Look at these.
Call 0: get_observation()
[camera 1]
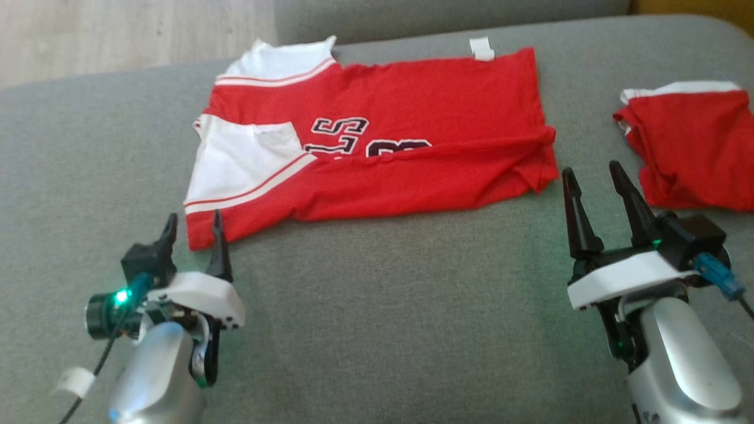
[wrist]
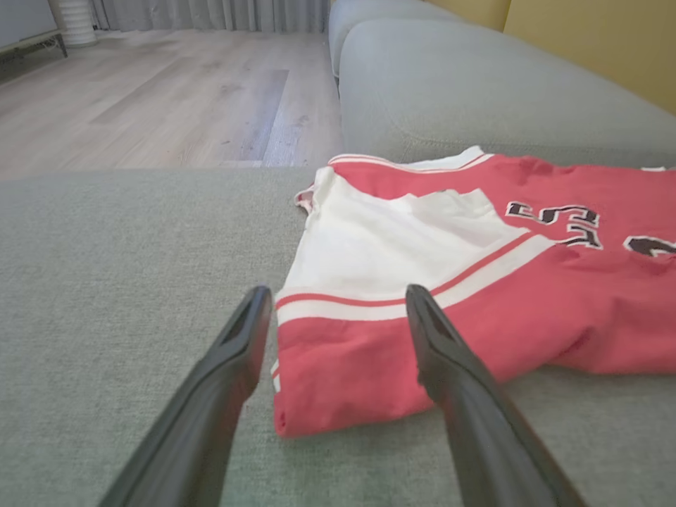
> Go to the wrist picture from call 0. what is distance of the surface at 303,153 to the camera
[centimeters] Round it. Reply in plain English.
About 119cm from the camera.
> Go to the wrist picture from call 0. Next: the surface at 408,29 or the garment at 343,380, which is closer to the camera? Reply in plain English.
Going with the garment at 343,380.
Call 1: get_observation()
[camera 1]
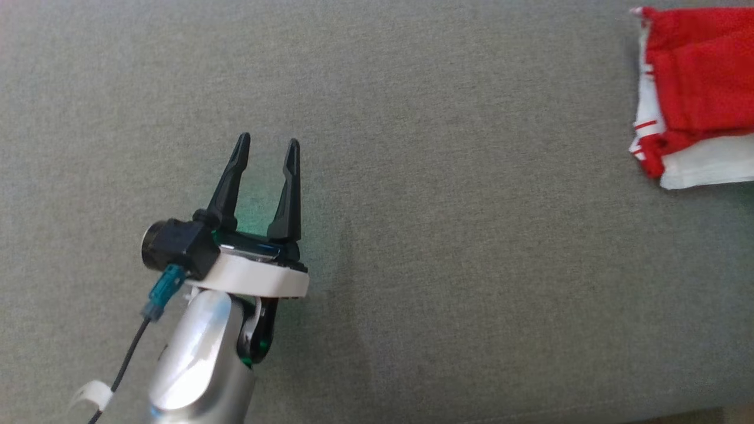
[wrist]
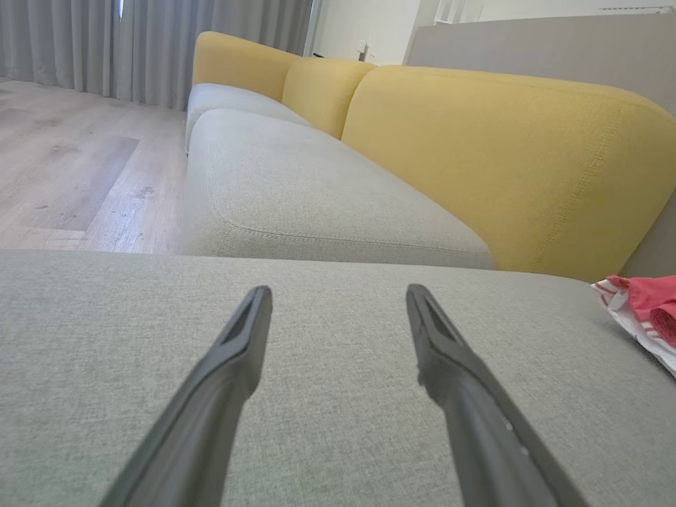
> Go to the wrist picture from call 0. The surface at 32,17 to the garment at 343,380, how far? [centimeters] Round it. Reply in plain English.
Just about 280cm.
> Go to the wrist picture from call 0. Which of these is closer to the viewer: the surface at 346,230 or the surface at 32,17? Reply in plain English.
The surface at 346,230 is the nearer one.
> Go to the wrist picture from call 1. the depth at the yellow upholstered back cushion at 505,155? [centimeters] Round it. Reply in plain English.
The depth is 74cm.
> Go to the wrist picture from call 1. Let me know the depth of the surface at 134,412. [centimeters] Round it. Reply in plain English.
It's roughly 14cm from the lens.
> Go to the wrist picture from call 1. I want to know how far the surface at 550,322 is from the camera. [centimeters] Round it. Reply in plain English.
The camera is 33cm from the surface at 550,322.
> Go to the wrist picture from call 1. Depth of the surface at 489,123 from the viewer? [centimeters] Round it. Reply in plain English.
That's 79cm.
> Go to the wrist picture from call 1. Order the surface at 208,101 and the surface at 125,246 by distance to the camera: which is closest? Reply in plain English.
The surface at 125,246 is in front.
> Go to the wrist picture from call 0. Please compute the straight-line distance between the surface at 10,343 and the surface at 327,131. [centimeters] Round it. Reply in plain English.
Estimated: 130cm.
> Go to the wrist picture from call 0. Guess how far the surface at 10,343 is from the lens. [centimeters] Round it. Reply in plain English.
Close to 15cm.
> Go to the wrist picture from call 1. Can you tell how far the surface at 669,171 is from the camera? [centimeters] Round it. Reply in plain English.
Looks like 65cm.
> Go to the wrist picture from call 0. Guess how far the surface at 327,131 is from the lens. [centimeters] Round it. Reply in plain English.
It's 135cm away.
